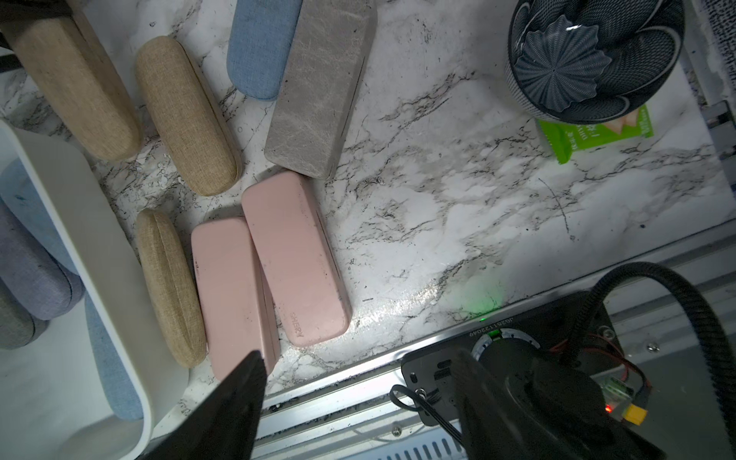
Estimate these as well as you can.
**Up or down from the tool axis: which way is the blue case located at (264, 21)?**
You'd move up.

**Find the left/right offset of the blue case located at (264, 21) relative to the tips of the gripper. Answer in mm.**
About 93 millimeters to the left.

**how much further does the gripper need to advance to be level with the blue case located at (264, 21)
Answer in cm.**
Around 23.6 centimeters to go.

